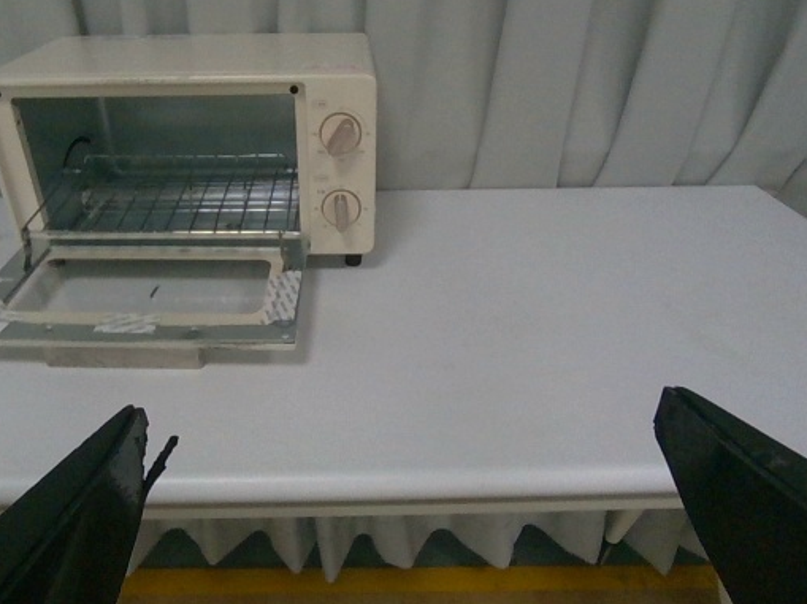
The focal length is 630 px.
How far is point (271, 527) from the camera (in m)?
0.887
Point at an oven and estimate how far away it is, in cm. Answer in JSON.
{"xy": [178, 170], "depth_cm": 73.8}
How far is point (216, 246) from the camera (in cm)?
62.0
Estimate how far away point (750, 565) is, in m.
0.082
